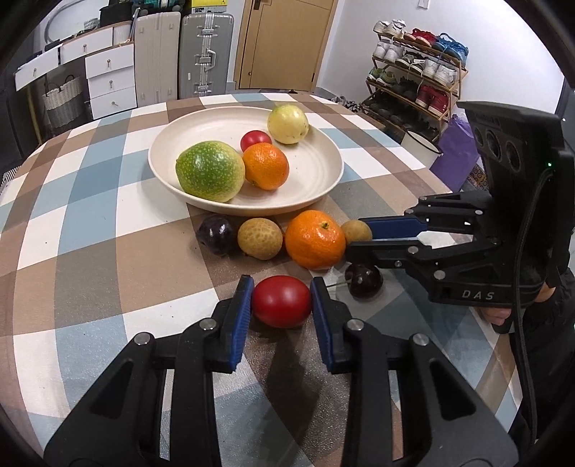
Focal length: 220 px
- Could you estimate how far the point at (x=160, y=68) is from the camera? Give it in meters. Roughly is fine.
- About 1.09 meters.
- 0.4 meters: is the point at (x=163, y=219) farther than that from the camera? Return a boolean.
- False
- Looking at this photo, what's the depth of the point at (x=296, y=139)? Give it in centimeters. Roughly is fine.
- About 28 centimeters.
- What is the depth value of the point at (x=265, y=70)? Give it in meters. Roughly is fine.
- About 2.09 meters.
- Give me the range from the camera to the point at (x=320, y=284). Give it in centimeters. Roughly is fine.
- About 11 centimeters.
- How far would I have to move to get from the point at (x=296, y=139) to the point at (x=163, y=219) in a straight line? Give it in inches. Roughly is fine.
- About 8 inches.
